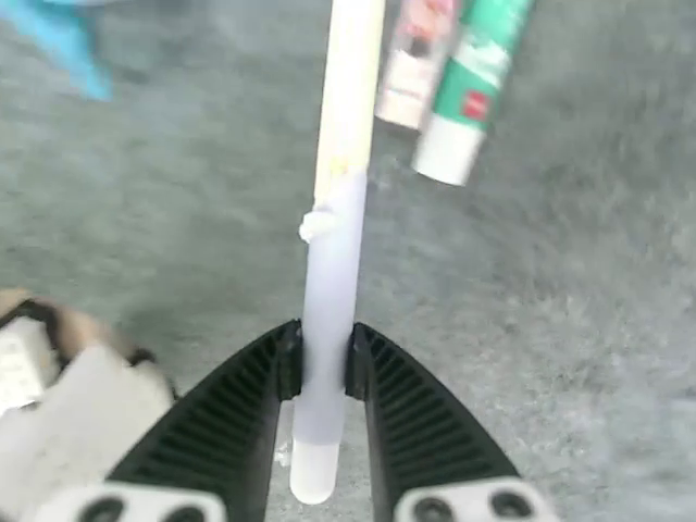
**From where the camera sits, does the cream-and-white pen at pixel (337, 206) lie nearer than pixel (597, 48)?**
yes

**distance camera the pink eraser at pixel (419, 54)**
6.9 inches

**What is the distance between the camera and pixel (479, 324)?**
9.2 inches

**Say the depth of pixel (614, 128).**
7.9 inches

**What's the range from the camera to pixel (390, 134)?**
7.8 inches

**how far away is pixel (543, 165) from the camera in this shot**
8.1 inches

